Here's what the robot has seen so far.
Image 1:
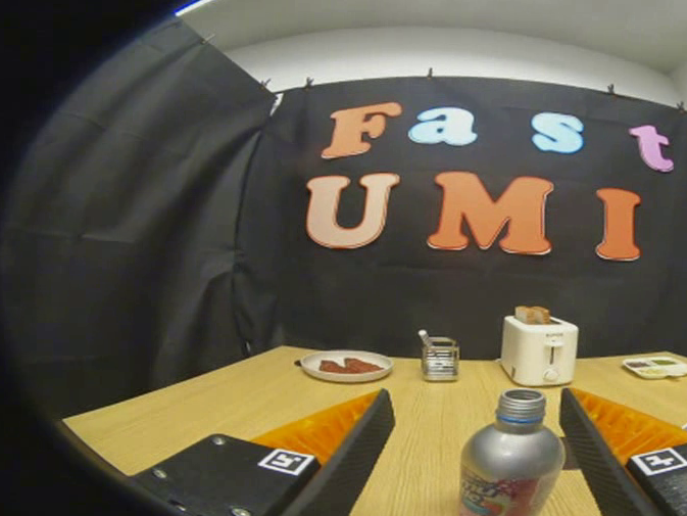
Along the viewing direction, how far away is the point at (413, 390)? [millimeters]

555 millimeters.

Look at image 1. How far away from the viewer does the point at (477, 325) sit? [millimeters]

757 millimeters.

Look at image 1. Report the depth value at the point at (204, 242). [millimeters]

926 millimeters.

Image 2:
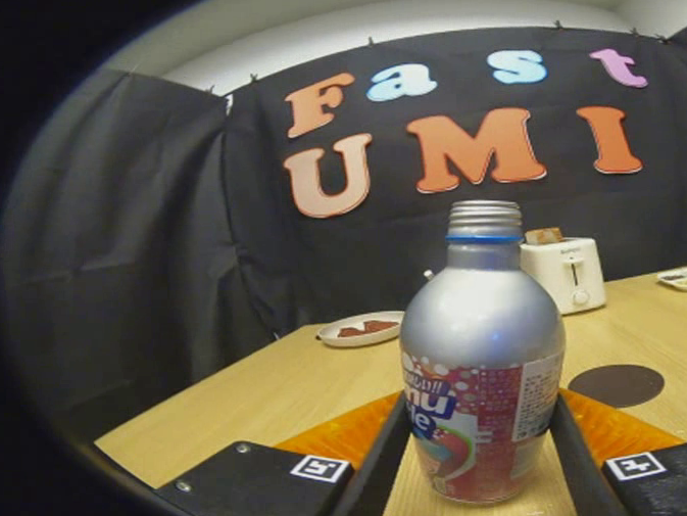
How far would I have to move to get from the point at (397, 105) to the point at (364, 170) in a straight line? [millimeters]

205 millimeters.

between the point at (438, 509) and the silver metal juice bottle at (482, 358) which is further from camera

The point at (438, 509).

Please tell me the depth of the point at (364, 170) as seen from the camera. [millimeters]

812 millimeters.

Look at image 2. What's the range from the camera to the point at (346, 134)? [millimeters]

824 millimeters.

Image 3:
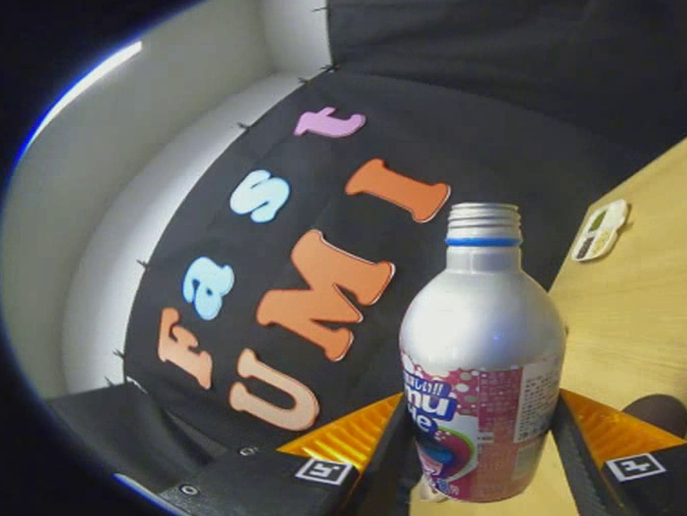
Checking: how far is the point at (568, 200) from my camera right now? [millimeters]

600 millimeters.

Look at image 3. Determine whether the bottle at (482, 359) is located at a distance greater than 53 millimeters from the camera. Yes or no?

Yes.

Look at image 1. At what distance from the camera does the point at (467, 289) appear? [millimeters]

770 millimeters.

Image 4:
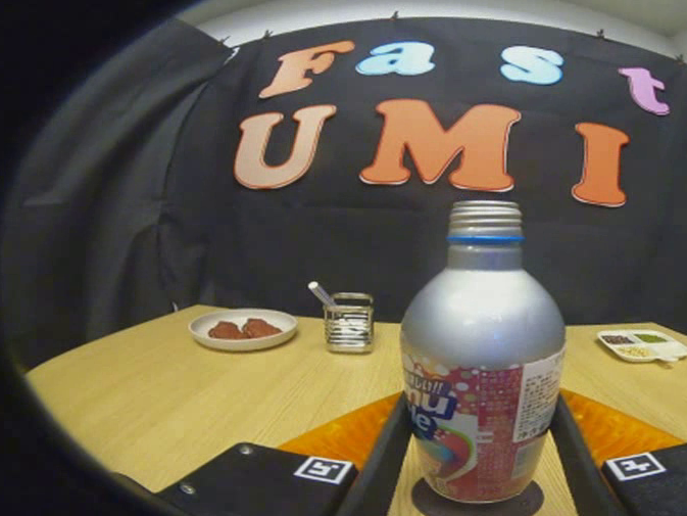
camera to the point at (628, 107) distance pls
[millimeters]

488 millimeters.

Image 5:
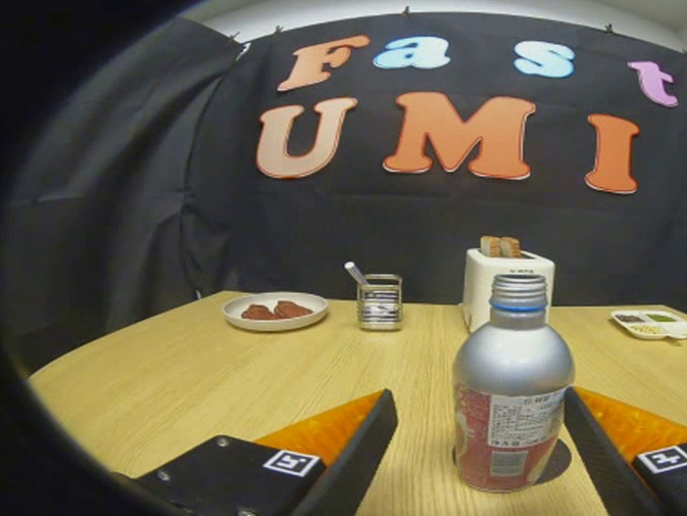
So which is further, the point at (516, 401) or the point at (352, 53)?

The point at (352, 53).

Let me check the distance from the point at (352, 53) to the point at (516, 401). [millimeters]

900 millimeters.

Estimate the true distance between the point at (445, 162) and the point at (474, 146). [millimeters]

75 millimeters.

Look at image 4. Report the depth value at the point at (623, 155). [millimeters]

508 millimeters.

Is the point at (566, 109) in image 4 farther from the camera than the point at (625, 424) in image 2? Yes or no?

Yes.

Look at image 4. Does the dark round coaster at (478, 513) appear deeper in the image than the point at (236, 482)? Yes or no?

Yes.

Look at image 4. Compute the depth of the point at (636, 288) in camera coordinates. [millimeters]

526 millimeters.

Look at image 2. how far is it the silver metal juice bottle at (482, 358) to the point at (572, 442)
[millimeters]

45 millimeters.

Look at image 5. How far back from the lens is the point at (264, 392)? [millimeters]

328 millimeters.

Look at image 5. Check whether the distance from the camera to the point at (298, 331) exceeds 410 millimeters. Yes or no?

Yes.

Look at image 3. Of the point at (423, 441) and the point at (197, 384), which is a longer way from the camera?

The point at (197, 384).

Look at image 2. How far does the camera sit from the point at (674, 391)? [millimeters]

140 millimeters.

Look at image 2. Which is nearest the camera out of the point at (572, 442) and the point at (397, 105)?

The point at (572, 442).

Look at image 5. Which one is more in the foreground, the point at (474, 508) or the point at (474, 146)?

The point at (474, 508).

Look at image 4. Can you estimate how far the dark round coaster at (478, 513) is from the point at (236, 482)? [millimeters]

163 millimeters.

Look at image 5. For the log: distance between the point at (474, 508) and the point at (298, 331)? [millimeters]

423 millimeters.

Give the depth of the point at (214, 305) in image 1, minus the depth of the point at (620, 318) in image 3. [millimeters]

674 millimeters.

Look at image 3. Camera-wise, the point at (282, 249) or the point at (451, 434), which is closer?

The point at (451, 434).

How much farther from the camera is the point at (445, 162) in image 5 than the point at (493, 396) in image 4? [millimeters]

579 millimeters.

